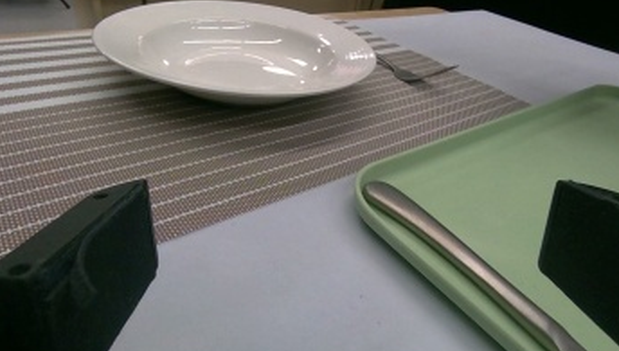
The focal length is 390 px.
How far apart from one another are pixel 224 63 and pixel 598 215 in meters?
0.297

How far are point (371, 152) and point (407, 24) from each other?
0.370 m

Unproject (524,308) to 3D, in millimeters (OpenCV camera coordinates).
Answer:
(88, 54, 158)

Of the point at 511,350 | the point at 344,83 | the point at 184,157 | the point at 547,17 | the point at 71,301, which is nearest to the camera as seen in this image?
the point at 71,301

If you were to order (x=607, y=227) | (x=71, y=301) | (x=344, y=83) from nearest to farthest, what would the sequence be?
(x=71, y=301) → (x=607, y=227) → (x=344, y=83)

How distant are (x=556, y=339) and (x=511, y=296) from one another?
2.2 centimetres

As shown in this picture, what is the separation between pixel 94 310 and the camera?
65 millimetres

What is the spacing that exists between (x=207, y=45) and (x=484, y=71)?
0.297m

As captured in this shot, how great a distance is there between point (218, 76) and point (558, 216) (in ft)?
0.873

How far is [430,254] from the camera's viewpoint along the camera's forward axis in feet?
0.605

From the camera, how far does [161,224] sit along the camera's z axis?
184 millimetres

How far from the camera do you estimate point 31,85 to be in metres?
0.275

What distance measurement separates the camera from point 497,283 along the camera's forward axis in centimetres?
16.7

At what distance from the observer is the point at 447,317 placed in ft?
0.534

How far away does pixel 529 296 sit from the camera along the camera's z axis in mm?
174

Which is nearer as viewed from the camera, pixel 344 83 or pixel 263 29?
pixel 344 83

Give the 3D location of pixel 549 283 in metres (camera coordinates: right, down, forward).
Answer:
(0.112, 0.051, 0.181)

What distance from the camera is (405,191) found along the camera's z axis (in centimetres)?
22.6

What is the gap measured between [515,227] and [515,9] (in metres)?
1.225

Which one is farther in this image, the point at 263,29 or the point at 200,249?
the point at 263,29

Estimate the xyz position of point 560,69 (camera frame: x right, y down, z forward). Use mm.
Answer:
(307, -130, 482)

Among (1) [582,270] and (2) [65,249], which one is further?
(1) [582,270]

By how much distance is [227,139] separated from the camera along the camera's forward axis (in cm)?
25.1
